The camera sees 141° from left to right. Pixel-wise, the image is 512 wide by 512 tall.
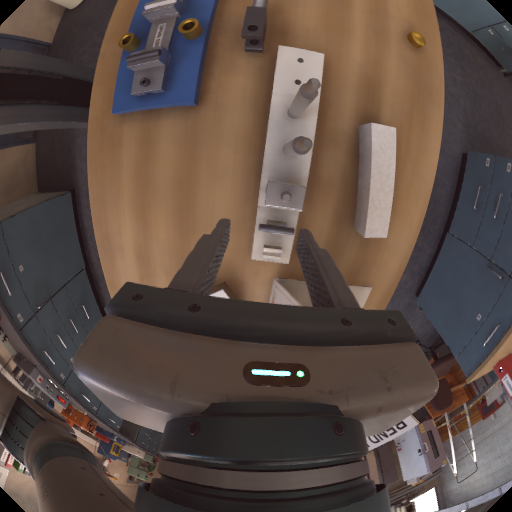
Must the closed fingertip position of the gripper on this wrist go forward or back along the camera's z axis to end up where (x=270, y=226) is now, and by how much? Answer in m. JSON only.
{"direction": "forward", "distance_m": 0.075}

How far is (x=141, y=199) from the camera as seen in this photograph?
294mm

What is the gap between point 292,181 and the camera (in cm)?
25.4

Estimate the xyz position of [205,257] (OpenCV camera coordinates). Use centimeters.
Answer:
(-3.1, 0.1, 12.6)

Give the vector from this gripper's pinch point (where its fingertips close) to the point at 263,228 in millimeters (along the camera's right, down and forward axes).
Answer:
(2, -16, 74)

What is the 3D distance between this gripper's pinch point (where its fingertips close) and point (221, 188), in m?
0.12

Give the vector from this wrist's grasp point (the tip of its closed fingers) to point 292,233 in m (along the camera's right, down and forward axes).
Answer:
(0.042, -0.009, 0.076)

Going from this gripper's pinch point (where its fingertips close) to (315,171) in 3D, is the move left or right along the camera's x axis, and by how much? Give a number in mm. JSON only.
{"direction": "right", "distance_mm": 76}

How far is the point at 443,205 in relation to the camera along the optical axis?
3.314ft

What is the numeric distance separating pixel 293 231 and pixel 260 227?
0.150 feet

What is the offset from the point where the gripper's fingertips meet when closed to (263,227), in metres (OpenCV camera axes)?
(0.002, -0.017, 0.074)

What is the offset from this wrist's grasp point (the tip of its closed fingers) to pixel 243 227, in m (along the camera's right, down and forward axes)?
(-0.027, -0.021, 0.104)

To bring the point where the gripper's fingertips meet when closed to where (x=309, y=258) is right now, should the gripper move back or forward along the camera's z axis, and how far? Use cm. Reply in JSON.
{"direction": "back", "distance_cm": 5.1}

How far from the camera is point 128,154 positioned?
260mm

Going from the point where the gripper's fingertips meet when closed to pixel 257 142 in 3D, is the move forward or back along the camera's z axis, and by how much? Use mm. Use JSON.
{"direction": "forward", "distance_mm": 47}

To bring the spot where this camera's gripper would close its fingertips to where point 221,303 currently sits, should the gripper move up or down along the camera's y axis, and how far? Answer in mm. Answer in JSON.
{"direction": "down", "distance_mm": 40}

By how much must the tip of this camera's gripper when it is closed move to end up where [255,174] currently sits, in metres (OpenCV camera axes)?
(-0.009, -0.092, 0.067)

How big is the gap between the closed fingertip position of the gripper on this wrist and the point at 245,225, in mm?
108
